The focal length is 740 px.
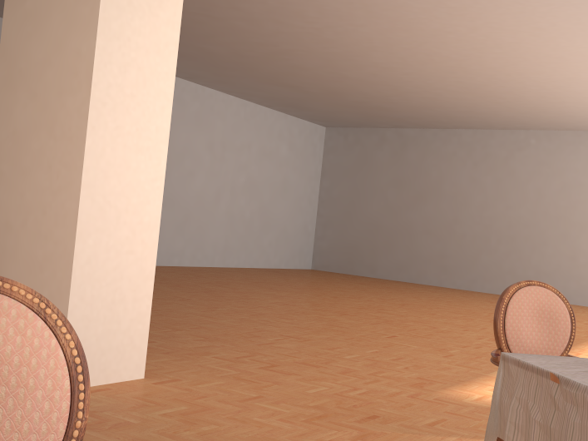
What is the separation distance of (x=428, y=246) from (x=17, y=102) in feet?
49.5

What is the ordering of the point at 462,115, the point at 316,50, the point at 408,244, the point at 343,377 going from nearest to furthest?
1. the point at 343,377
2. the point at 316,50
3. the point at 462,115
4. the point at 408,244

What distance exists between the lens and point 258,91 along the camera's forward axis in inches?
645

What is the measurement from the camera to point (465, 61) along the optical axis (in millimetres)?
11686

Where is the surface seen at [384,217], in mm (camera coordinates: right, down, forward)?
(2405, -77, 19477)

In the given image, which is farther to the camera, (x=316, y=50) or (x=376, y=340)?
(x=316, y=50)

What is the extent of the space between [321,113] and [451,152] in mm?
3428

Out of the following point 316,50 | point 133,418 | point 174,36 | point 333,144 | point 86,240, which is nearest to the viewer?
point 133,418

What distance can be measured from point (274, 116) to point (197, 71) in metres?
4.08

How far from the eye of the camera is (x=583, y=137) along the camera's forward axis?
1677 cm

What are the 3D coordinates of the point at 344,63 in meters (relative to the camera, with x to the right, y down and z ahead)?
(0.88, -2.71, 12.78)

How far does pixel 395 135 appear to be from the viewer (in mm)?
19467

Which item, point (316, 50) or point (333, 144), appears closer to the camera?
point (316, 50)

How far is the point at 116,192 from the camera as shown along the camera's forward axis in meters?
4.45

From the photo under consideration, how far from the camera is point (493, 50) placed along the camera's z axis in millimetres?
10872

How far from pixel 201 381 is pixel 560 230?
13887 millimetres

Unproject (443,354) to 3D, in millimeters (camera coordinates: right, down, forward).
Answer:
(1439, 1291, 7028)

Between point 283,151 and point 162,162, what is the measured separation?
14.4 metres

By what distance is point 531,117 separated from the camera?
1588 centimetres

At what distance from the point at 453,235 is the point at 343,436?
15018 mm

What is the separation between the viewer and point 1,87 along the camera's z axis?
4.71m

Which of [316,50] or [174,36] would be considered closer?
[174,36]

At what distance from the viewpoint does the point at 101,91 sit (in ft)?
14.1
